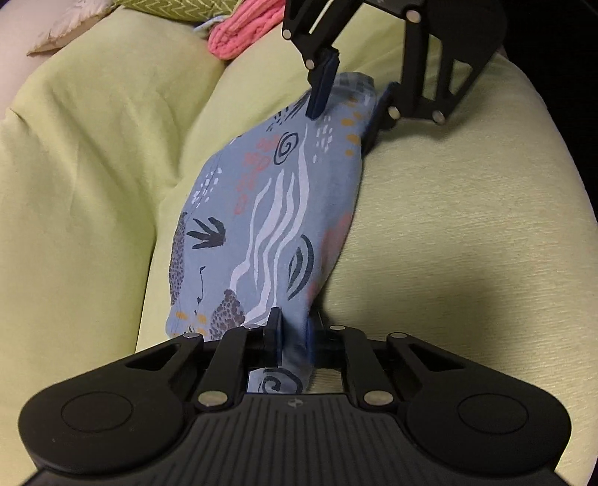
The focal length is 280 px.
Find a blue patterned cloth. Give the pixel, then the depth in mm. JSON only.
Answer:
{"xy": [276, 209], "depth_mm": 211}

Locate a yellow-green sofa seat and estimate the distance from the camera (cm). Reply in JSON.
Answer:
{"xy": [448, 224], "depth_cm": 13.8}

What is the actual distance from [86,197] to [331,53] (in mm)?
486

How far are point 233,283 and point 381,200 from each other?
127 mm

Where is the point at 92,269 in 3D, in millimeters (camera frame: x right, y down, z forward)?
(-361, 27, 399)

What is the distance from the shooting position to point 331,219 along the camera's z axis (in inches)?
7.04

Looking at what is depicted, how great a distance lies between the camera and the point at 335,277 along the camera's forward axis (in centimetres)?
18.2

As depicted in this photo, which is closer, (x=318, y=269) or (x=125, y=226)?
(x=318, y=269)

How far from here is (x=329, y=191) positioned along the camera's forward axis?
181mm

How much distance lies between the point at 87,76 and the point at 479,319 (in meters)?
0.71

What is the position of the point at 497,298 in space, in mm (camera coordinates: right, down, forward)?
(95, 21, 109)

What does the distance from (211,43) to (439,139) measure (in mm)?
713

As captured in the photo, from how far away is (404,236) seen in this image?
15.6 centimetres

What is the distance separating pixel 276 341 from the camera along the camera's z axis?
4.11 inches

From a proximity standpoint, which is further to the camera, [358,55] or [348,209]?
[358,55]

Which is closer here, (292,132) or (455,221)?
(455,221)

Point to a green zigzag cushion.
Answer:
(161, 7)

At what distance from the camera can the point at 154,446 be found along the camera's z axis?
0.04 m

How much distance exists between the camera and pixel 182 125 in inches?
21.57

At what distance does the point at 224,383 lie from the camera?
67mm
